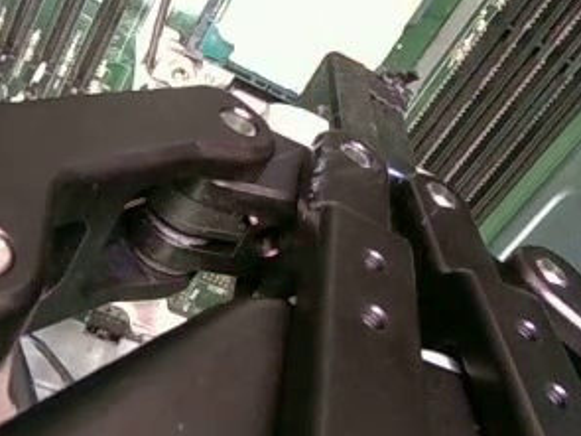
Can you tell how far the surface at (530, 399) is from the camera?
approximately 8.3 centimetres
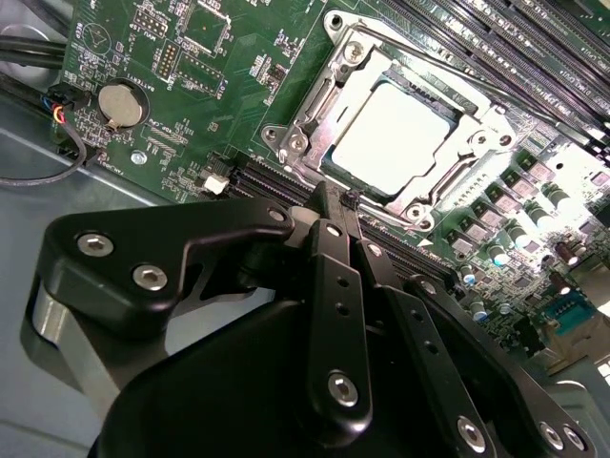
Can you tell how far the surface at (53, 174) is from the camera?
approximately 18.1 centimetres
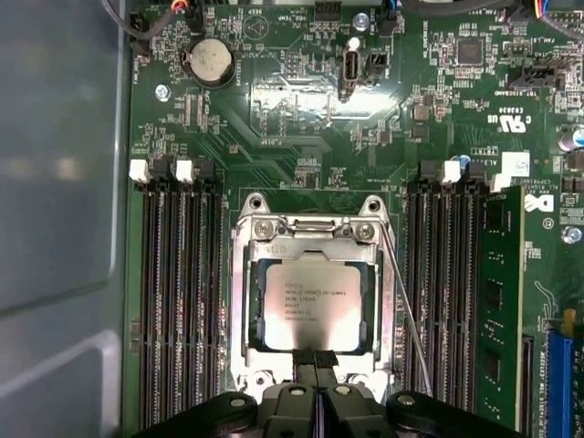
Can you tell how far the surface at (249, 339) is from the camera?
approximately 16.8 centimetres
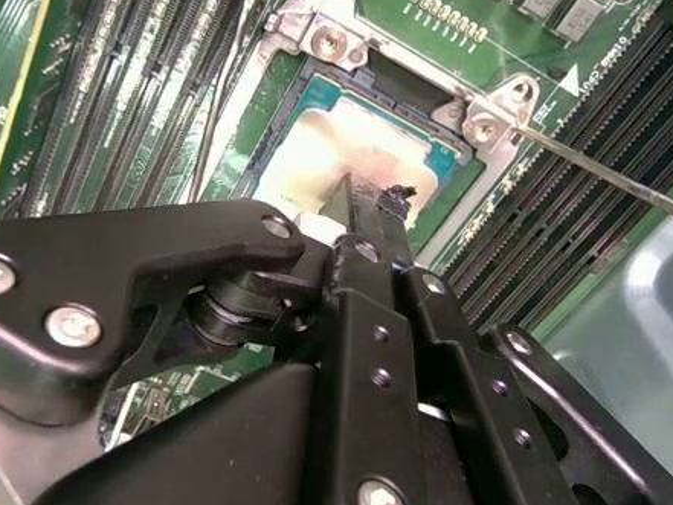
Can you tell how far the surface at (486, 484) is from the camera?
approximately 7.9 centimetres
